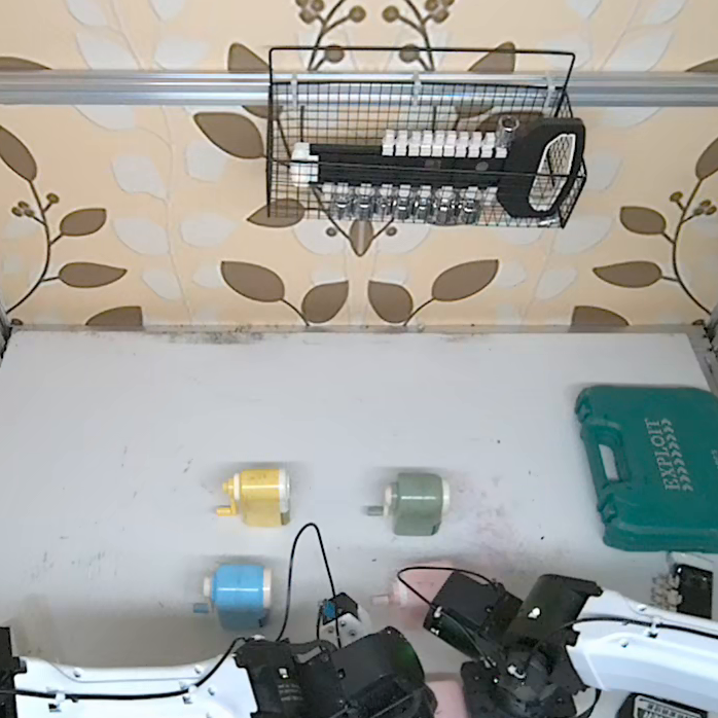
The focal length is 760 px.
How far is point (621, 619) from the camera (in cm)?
56.5
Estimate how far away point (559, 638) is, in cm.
58.0
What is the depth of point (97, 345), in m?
1.224
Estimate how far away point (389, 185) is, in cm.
86.8
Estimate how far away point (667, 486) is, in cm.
97.8
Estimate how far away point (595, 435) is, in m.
1.055
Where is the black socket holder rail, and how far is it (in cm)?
(535, 162), 84.7 cm
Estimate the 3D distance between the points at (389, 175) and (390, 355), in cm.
41.6
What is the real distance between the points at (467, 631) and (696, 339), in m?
0.809
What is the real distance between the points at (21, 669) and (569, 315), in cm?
103.0
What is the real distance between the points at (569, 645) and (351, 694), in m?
0.173
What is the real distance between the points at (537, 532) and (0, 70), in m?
0.897
